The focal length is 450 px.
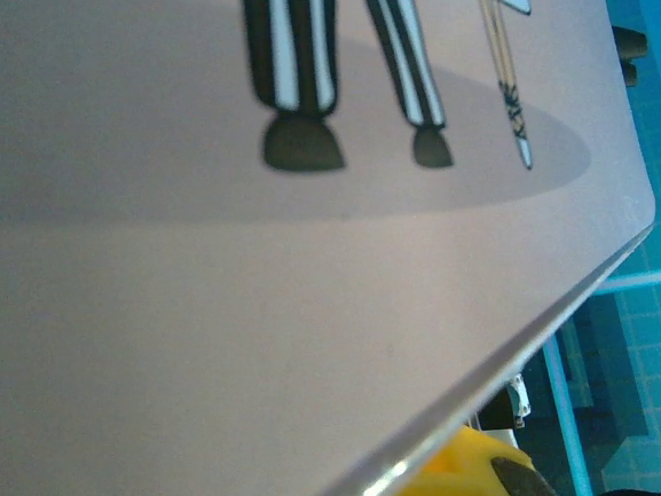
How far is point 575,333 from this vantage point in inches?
22.05

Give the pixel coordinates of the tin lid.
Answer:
(250, 309)

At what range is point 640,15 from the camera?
0.554 m

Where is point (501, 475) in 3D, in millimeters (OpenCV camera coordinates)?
(22, 29, 57)

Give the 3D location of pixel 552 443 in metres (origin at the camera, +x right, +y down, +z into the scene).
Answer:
(0.283, 0.249, 0.567)

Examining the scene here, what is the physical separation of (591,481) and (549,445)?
63 mm

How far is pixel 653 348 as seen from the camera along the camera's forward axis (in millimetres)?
533

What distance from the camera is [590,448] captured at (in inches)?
21.95

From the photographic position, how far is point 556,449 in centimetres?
56.6

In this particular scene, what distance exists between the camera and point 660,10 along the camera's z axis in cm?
54.7

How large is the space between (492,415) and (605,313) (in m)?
0.428

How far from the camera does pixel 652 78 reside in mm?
545

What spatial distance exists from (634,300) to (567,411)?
0.161 m

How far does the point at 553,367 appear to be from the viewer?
568mm
